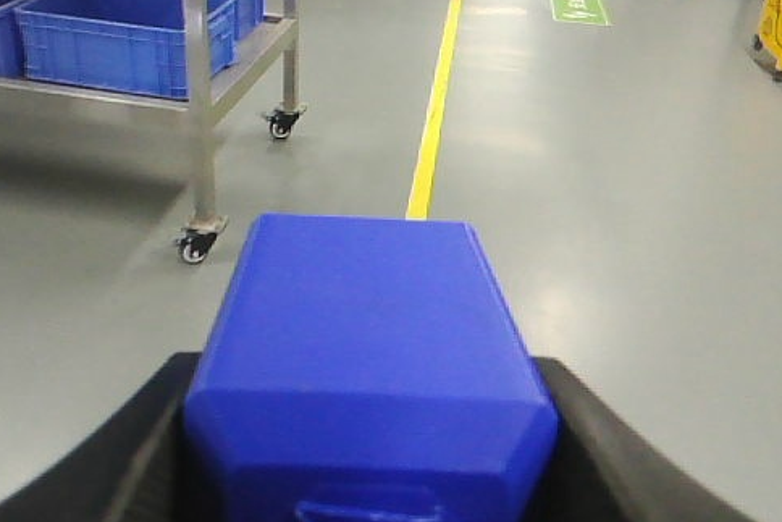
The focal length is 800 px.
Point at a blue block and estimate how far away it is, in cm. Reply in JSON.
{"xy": [372, 409], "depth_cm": 9.6}
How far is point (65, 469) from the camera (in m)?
0.09
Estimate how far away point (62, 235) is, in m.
1.98
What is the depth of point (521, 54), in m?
3.34
